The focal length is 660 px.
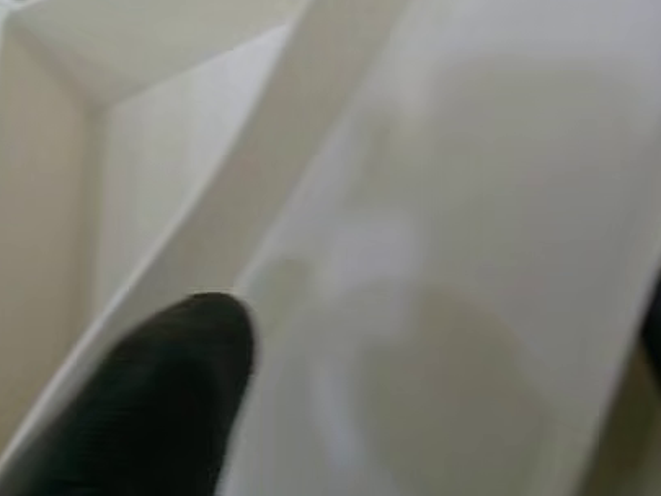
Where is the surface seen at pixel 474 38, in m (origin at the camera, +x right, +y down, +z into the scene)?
(0.033, -0.049, 0.149)

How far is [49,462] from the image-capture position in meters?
0.065

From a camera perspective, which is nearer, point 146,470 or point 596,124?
point 146,470

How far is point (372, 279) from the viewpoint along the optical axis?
0.136 m

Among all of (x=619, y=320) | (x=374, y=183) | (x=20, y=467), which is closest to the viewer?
(x=20, y=467)

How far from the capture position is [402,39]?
152 millimetres

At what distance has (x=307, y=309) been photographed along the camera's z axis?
0.136 metres

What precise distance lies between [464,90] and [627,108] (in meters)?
0.035

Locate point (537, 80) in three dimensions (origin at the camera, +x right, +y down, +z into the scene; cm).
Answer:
(4.6, -3.7, 14.3)

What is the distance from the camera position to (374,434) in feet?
0.400

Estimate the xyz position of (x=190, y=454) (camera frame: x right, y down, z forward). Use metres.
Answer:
(-0.016, 0.024, 0.078)

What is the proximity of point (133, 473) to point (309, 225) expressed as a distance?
0.082 meters

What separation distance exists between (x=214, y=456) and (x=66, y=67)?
0.376 ft

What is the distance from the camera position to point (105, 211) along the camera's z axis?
6.54 inches

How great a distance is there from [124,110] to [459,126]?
8.8 cm

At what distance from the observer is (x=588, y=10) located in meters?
0.144

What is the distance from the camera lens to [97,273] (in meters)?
0.159

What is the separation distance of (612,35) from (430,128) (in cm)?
4.5

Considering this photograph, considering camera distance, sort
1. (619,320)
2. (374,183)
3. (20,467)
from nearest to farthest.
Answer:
(20,467) → (619,320) → (374,183)

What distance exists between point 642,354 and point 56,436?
78 millimetres

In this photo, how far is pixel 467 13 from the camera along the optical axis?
0.497ft

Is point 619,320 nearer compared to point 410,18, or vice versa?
point 619,320

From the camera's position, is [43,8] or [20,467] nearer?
[20,467]
